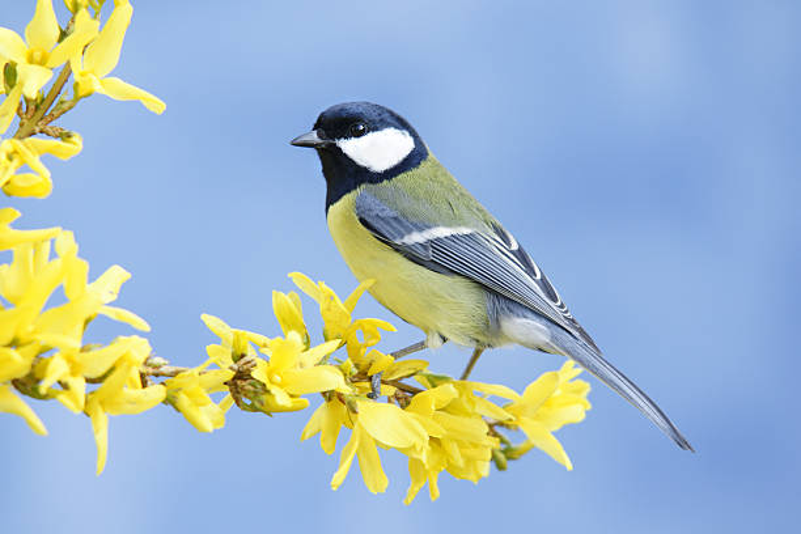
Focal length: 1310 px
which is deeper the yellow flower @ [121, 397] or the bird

bird

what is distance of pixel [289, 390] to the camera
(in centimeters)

31

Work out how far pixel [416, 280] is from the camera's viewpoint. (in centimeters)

41

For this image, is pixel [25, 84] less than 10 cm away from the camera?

nope

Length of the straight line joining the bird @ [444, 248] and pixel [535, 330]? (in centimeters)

4

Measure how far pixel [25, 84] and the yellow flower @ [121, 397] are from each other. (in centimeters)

7

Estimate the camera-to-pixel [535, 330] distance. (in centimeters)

40

